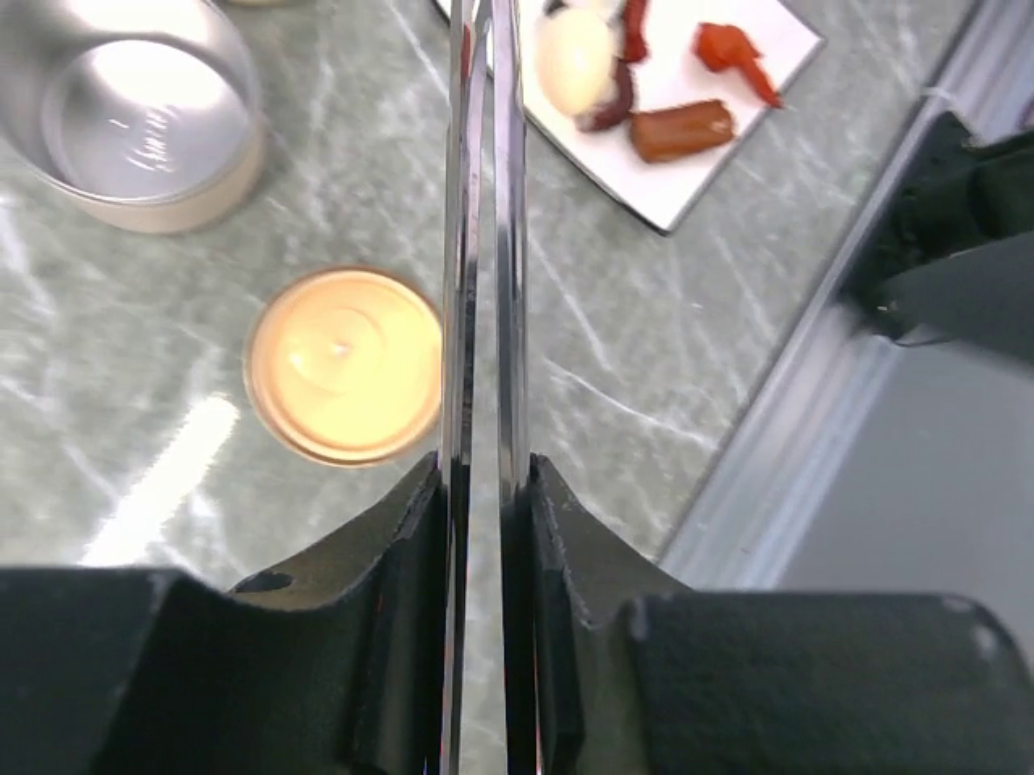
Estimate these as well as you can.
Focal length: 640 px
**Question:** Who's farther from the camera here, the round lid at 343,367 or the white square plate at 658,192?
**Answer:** the white square plate

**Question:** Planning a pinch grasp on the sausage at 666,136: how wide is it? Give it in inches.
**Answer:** 1.2 inches

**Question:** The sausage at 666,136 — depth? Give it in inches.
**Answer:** 16.5 inches

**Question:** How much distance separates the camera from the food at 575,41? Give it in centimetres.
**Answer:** 37.7 centimetres

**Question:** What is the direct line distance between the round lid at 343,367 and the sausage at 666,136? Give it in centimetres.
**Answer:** 26.0 centimetres

